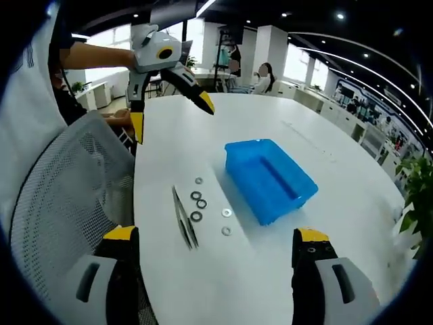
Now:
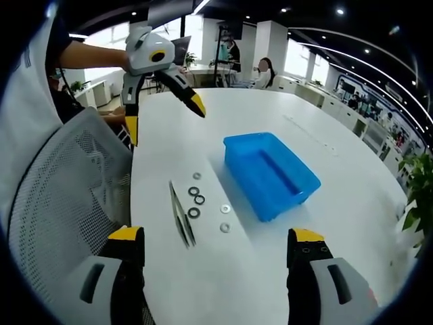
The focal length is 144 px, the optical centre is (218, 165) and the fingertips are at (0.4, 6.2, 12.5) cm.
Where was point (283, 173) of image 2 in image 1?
[282, 179]
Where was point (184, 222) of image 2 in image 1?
[187, 226]
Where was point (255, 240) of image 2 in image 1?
[255, 243]
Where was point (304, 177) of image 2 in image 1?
[302, 183]
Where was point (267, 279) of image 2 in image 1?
[267, 280]
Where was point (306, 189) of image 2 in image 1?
[304, 194]
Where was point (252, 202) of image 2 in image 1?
[252, 207]
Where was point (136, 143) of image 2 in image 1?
[141, 140]
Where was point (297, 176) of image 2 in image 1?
[295, 181]
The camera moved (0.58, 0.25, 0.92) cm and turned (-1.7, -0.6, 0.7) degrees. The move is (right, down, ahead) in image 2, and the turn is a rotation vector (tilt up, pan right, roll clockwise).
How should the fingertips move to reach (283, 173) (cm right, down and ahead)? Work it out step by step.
Same point in image 1: (282, 179)
Lens distortion: small
With the camera's turn undone = (282, 179) rotated by (1.7, 0.6, -0.7) degrees = (284, 174)
Shift in x = 284 - 283 = 1 px, too small to triangulate
Estimated depth: about 27.8 cm
Right of the camera: about 13.8 cm
Down from the camera: about 1.7 cm
Offset = (right, down, depth) - fingertips = (13.8, 1.7, 27.8) - (0.4, 6.2, 12.5) = (13.4, -4.5, 15.3) cm
Would closing now pinch that exact spot? no
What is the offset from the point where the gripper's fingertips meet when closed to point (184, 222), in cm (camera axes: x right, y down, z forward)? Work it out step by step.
Same point in image 1: (187, 226)
Lens distortion: small
With the camera's turn undone = (187, 226) rotated by (1.7, 0.6, -0.7) degrees = (190, 221)
Shift in x = 190 - 184 = 6 px, too small to triangulate
Estimated depth: about 19.5 cm
Right of the camera: about -4.9 cm
Down from the camera: about 8.4 cm
Offset = (right, down, depth) - fingertips = (-4.9, 8.4, 19.5) - (0.4, 6.2, 12.5) = (-5.3, 2.2, 7.0) cm
Would closing now pinch that exact spot? no
